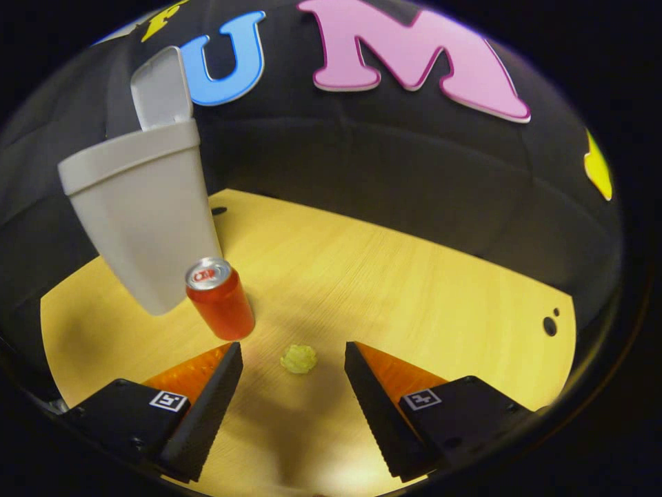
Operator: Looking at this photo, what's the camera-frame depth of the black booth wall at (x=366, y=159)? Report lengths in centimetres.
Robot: Looks like 41.3cm.
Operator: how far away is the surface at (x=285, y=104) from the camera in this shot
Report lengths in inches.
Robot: 14.6in, roughly.
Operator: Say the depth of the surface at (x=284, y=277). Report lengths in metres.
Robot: Somewhere near 0.353m.
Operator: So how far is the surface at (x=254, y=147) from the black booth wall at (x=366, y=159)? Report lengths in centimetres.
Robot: roughly 27.8cm
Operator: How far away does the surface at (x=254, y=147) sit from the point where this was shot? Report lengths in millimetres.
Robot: It's 473mm away.
